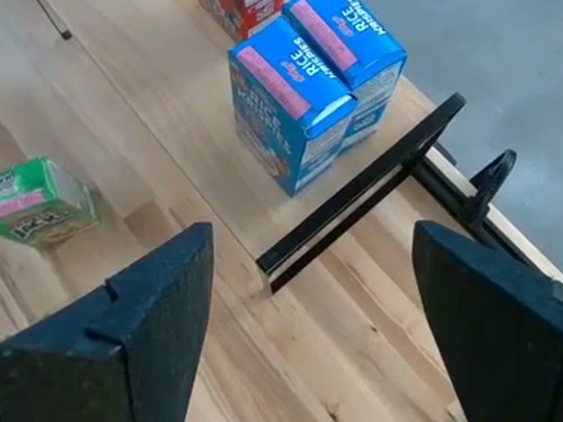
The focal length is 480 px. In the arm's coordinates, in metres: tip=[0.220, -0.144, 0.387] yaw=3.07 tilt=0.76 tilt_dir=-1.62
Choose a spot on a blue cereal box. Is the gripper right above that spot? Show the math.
Blue cereal box: at (296, 104)
Where the gripper would land: (291, 335)
Gap right in the image ~ 0.000 m
Gap up in the image ~ 0.104 m
Image right, in the arm's axes = (cos(yaw), sin(yaw)) = (cos(3.07), sin(3.07)) = (-0.997, 0.072)
Image up, in the arm's axes = (-sin(yaw), cos(yaw)) = (-0.072, -0.997)
Move = gap right * image right + gap up * image up = 0.000 * (-0.997, 0.072) + 0.104 * (-0.072, -0.997) = (-0.007, -0.104) m
Target = tip + move = (0.220, -0.144) + (-0.007, -0.104) = (0.213, -0.248) m
Distance to move = sqrt((-0.007)**2 + (-0.104)**2) = 0.104 m
Lined up (within 0.02 m)? 0.104 >= 0.02, so no
